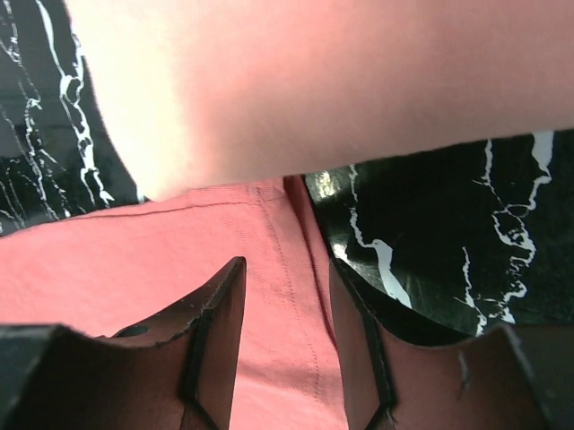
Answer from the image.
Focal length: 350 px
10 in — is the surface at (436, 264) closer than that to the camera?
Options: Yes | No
Yes
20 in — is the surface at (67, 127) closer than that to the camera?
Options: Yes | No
Yes
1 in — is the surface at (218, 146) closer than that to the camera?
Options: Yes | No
No
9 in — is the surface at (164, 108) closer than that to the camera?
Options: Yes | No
Yes
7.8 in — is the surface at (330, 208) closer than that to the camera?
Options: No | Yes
Yes
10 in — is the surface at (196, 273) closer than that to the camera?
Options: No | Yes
Yes
